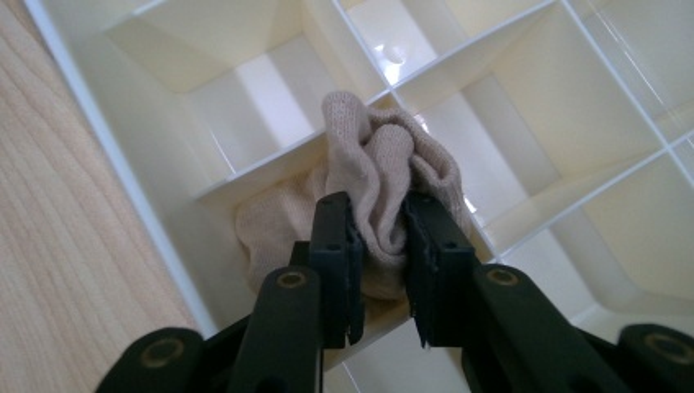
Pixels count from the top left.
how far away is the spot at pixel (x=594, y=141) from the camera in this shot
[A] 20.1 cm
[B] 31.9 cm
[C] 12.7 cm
C
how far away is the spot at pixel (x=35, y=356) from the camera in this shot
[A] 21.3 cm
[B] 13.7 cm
B
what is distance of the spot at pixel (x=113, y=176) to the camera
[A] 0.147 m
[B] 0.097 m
A
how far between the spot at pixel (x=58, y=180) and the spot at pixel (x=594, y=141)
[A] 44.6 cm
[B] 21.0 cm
B
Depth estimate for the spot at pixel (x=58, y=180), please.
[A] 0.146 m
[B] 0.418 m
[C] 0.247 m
A
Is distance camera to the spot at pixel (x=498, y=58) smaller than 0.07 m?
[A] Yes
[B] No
B
